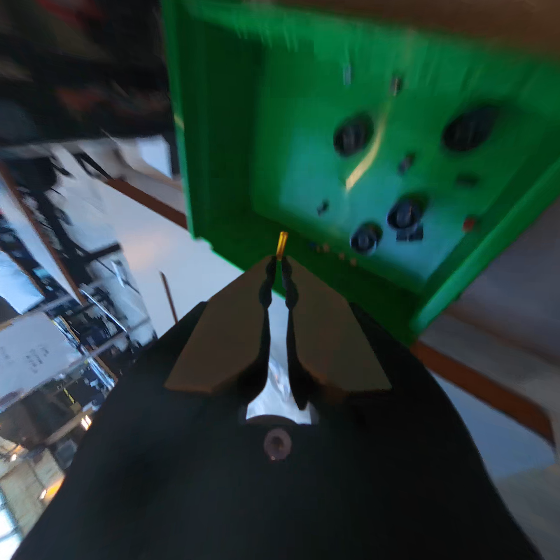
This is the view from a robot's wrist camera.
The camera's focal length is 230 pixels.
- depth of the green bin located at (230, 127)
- Around 10.5 in.
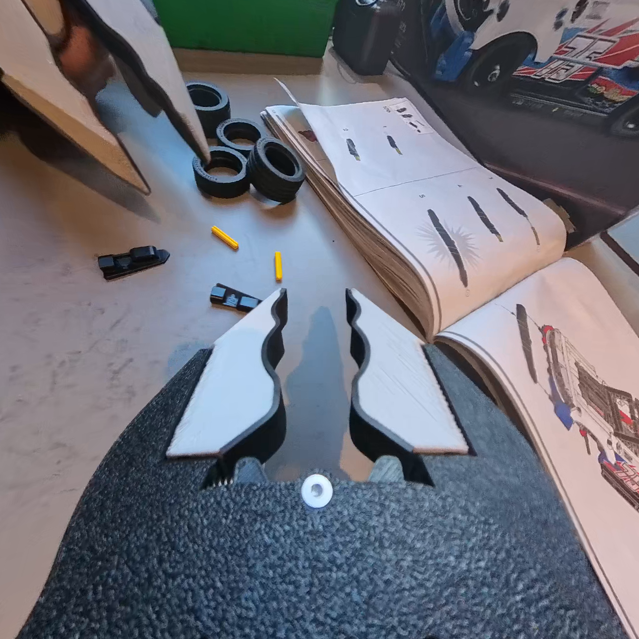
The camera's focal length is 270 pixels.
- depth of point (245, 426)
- Around 2.7 in.
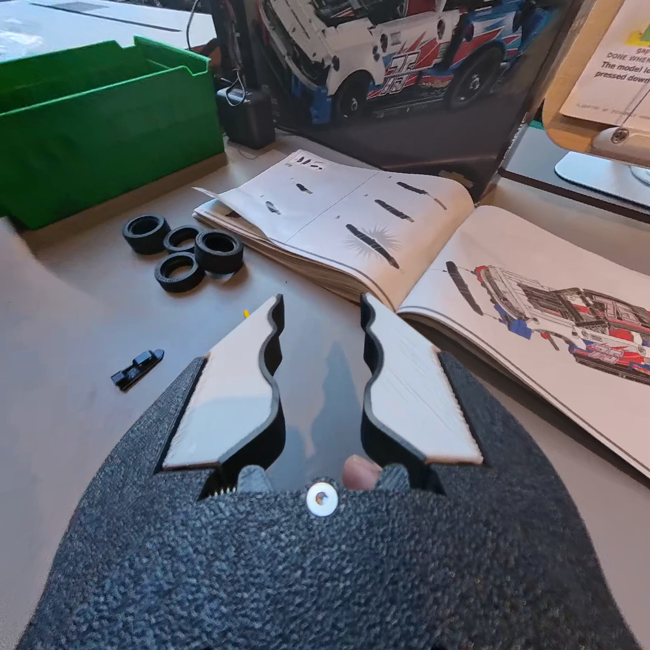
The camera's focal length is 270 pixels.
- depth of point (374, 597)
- Around 1.6 in.
